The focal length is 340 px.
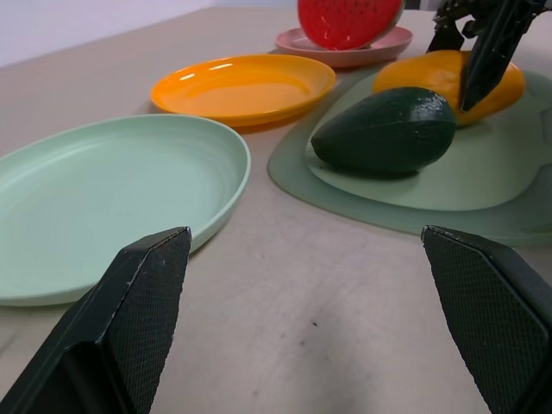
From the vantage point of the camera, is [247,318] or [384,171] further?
[384,171]

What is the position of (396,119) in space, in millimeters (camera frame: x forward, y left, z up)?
(195, -69, 51)

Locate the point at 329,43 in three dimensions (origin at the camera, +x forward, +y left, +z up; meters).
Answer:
(0.461, -0.073, 0.225)

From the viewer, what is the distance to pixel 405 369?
0.132 meters

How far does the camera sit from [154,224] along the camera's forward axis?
0.207m

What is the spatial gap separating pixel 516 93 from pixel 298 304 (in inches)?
9.18

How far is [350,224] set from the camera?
7.84 inches

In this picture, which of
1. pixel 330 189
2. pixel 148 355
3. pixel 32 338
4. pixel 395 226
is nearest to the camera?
pixel 148 355

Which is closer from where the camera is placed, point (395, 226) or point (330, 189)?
point (395, 226)

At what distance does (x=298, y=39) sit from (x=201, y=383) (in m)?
0.499

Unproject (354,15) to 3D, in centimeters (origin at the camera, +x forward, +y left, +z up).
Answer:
(43.6, -10.2, 24.9)

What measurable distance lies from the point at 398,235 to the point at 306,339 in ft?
0.267

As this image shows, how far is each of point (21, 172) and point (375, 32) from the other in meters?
0.413

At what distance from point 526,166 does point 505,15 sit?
0.099 metres

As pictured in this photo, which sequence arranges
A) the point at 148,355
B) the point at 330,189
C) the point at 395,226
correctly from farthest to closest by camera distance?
the point at 330,189
the point at 395,226
the point at 148,355

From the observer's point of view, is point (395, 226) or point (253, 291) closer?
point (253, 291)

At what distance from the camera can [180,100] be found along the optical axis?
1.162ft

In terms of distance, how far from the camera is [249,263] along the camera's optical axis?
18.2 cm

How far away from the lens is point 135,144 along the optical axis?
282 millimetres

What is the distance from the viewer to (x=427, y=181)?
0.705 ft

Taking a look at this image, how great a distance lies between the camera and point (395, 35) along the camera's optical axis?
1.551 feet

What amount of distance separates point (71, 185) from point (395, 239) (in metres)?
0.227

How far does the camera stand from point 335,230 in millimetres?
196
